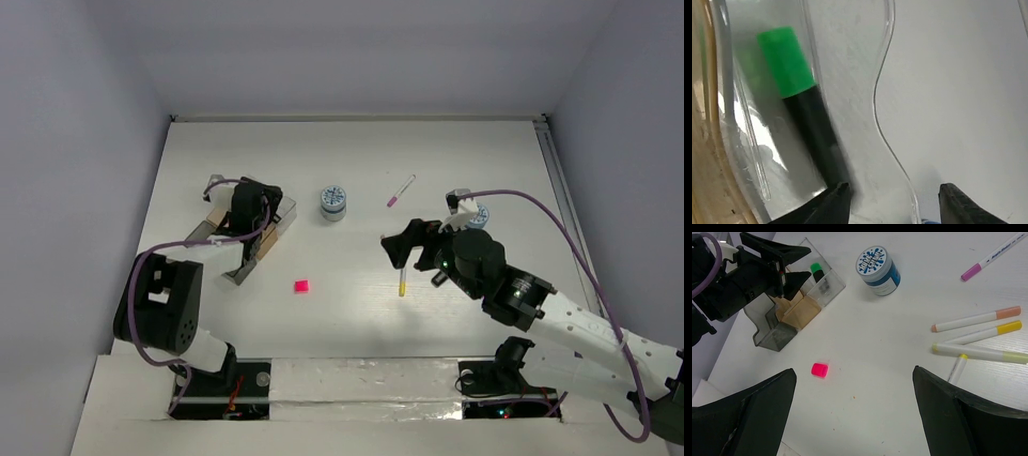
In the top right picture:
the green cap @ x=788, y=64 less than 10 centimetres from the end effector fingertips
(A) No
(B) Yes
B
